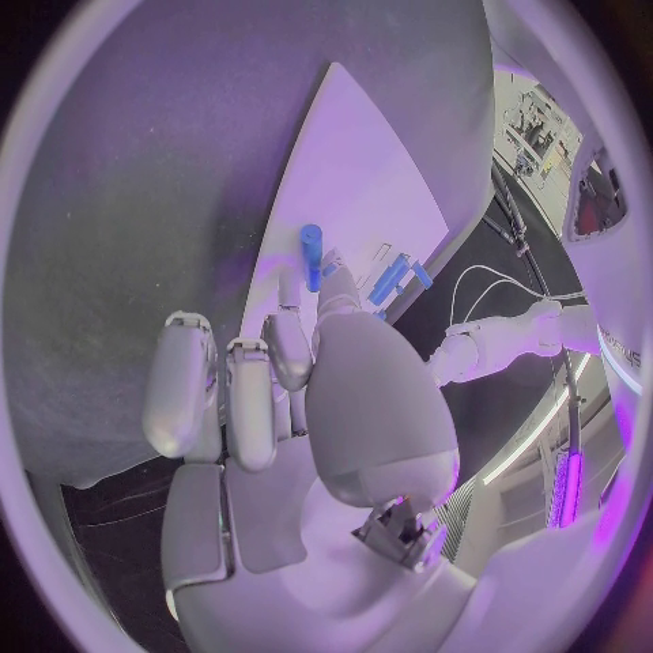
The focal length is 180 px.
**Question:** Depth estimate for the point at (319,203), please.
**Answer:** approx. 105 millimeters

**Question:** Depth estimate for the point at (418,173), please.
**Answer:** approx. 133 millimeters

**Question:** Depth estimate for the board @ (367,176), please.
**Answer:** approx. 109 millimeters

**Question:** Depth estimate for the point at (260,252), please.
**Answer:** approx. 108 millimeters

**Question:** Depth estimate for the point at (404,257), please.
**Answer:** approx. 194 millimeters

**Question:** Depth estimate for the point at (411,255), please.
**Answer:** approx. 268 millimeters

